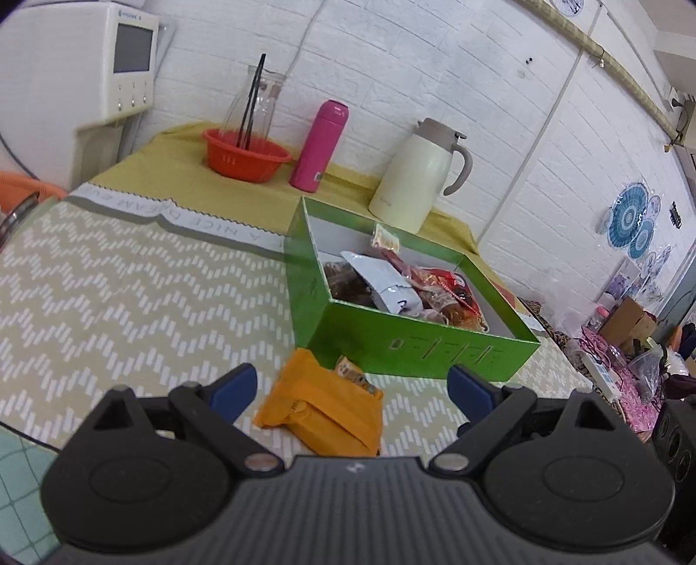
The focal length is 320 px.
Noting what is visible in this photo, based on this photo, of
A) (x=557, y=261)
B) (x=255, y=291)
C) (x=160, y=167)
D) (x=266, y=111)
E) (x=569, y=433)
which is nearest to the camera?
(x=569, y=433)

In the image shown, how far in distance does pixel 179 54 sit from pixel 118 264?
0.56 metres

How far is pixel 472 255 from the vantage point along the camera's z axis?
0.83 meters

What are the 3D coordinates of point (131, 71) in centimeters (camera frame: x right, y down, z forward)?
(-41.1, -39.5, 37.4)

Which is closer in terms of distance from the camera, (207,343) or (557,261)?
(207,343)

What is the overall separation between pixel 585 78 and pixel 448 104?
0.51m

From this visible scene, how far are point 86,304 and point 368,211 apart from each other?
0.61 m

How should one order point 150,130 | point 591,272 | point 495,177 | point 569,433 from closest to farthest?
point 569,433 → point 150,130 → point 495,177 → point 591,272

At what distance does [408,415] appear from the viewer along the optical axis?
26.0 cm

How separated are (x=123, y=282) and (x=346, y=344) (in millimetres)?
201

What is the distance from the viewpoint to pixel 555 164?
80.3cm

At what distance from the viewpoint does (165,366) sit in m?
0.19

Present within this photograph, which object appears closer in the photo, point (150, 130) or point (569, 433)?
point (569, 433)

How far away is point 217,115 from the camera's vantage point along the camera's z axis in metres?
0.58

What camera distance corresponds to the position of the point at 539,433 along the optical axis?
79mm

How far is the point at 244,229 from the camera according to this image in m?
0.39

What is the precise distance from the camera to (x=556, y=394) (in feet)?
1.33

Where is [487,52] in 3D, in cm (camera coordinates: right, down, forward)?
(31.8, -58.3, 59.2)

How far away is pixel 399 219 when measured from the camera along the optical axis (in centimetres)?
69.4

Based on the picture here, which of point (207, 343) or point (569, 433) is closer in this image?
point (569, 433)

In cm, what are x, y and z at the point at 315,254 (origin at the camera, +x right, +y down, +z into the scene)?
(-3.7, -2.9, 27.1)

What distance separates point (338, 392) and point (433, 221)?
690 mm

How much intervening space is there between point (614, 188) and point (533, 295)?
54.4cm
